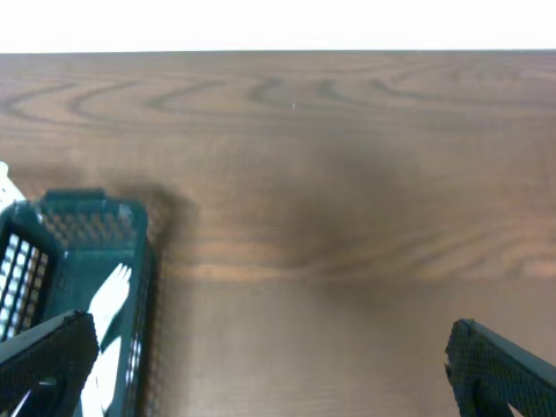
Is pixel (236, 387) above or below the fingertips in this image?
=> below
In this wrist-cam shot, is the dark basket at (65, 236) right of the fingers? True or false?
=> false
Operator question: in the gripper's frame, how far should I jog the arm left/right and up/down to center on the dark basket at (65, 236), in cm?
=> left: 20.2 / down: 10.9
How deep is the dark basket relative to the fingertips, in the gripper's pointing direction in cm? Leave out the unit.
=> 24.9
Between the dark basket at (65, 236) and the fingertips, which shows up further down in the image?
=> the fingertips
